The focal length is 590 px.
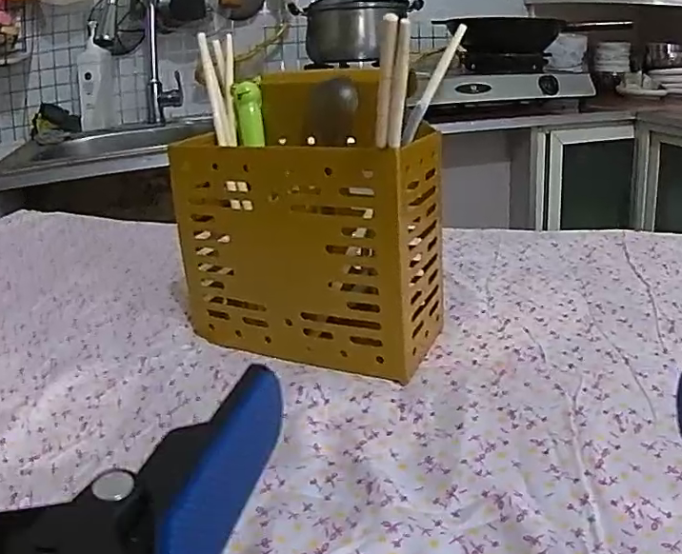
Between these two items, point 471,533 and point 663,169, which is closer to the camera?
point 471,533

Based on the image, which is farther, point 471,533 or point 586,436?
point 586,436

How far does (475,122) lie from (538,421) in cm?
99.1

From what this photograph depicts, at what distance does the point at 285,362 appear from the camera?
352 mm

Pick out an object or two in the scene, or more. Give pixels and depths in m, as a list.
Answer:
- dark brown rounded spoon [335, 103]: 0.361 m
- green plastic-handled utensil [249, 113]: 0.384 m
- pink floral cloth [570, 388]: 0.295 m
- yellow perforated plastic utensil holder [307, 238]: 0.318 m

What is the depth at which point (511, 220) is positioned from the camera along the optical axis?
1363 millimetres

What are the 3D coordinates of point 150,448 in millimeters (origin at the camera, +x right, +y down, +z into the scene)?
(-100, 88, 280)

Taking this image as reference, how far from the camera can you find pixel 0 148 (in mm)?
1434

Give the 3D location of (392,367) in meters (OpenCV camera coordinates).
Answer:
(0.028, 0.051, 0.323)

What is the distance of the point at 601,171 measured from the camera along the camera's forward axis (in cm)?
133.0

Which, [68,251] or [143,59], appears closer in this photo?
[68,251]

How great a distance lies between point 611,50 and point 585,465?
181.7 centimetres

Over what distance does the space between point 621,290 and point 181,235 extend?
30.5cm

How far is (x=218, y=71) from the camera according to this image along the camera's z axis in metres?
0.395

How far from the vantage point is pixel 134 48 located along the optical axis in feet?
4.629

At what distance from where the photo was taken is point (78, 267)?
0.513 m

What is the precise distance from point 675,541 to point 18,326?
1.434 ft

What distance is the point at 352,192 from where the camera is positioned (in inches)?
11.63
